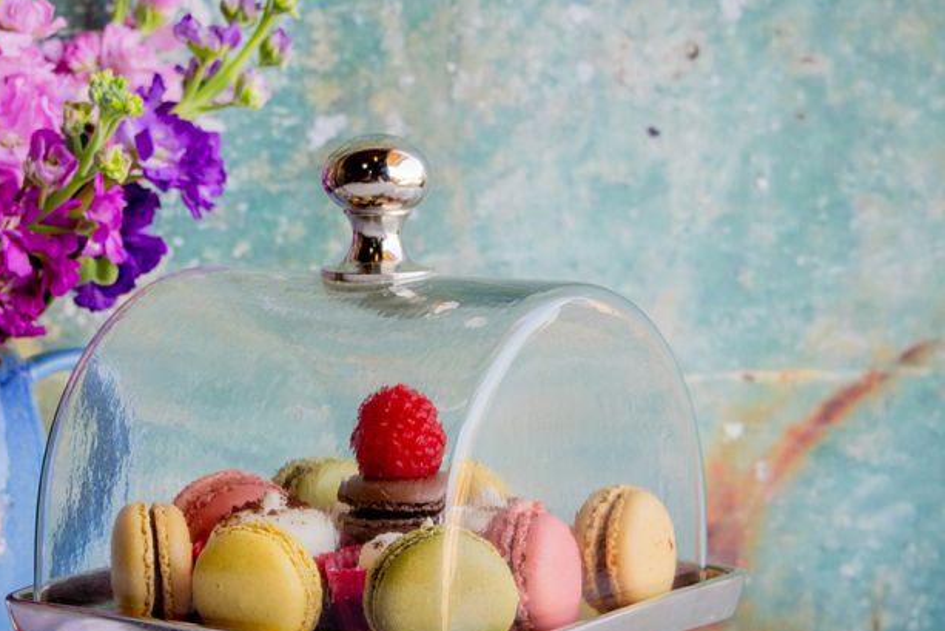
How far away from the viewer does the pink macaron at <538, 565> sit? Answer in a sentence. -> Relative to the camera, the pink macaron at <538, 565> sits at a depth of 82 centimeters.
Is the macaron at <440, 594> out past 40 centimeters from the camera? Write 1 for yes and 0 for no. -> 1
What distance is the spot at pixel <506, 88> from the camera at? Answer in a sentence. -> Looking through the camera, the spot at pixel <506, 88> is about 114 centimeters away.
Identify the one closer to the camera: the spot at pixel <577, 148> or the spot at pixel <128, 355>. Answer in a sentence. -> Out of the spot at pixel <577, 148> and the spot at pixel <128, 355>, closest to the camera is the spot at pixel <128, 355>.
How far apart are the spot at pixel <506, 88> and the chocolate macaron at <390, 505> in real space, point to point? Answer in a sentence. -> As the crow flies, the spot at pixel <506, 88> to the chocolate macaron at <390, 505> is 36 centimeters.
